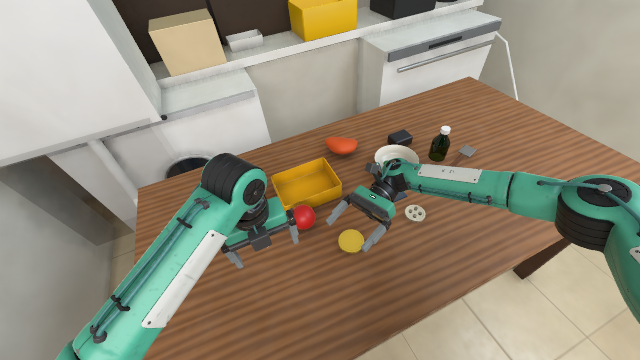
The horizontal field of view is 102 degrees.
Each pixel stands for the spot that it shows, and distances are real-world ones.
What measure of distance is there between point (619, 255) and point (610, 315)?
146.5cm

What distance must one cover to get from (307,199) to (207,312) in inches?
15.60

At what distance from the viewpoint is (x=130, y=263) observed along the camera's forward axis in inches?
65.17

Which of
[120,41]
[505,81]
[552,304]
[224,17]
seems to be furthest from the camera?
[505,81]

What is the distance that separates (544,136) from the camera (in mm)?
985

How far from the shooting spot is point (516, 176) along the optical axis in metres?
0.49

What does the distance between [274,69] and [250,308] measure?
1386 mm

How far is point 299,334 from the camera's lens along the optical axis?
604 mm

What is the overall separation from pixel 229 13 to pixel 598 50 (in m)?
2.25

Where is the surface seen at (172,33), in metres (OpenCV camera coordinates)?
(-0.712, -0.707, 1.248)

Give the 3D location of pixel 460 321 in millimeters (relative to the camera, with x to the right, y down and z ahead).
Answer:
(702, 707, 1293)

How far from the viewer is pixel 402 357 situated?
1.21 meters

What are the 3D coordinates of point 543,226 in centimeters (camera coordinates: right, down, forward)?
(63.7, 13.3, 73.8)

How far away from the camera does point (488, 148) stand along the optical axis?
38.03 inches

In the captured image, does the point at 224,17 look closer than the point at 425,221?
No

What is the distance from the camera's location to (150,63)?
1514 mm

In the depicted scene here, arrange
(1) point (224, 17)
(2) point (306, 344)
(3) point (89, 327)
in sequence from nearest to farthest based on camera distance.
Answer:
(3) point (89, 327) < (2) point (306, 344) < (1) point (224, 17)

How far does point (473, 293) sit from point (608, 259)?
1162 mm

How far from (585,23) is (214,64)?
2246 millimetres

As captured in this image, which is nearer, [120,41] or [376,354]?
[120,41]

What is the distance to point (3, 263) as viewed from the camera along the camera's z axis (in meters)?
1.03

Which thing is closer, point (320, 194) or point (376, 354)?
point (320, 194)

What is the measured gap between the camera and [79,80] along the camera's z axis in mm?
968
